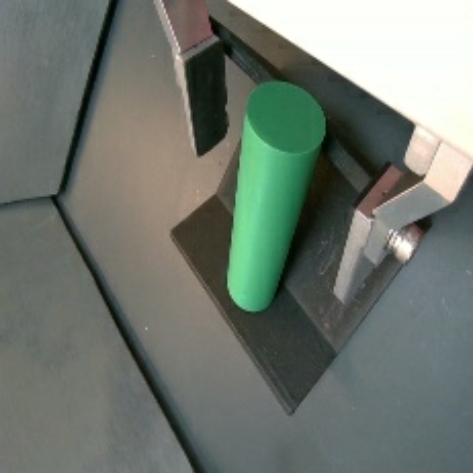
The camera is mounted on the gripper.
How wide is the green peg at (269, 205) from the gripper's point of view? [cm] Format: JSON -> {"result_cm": 3}
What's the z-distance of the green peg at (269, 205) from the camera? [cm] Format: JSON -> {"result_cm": 14}
